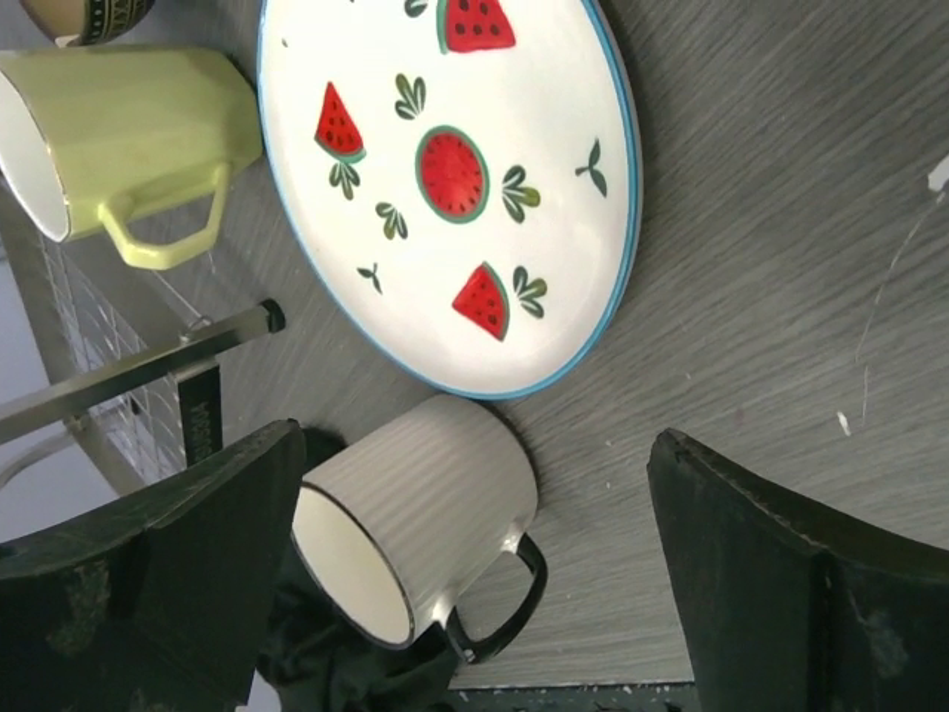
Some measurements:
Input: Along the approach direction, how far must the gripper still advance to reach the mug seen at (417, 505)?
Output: About 4.5 cm
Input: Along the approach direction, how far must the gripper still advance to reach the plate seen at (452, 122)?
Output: About 15.2 cm
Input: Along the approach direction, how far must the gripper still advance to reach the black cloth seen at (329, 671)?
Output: About 3.5 cm
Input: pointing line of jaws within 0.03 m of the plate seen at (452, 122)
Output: Yes
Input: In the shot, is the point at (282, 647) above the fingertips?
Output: No
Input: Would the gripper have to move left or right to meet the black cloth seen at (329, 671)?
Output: Left
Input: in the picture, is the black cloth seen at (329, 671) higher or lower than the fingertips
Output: Lower
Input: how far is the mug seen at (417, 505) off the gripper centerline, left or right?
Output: Left by 2.6 cm
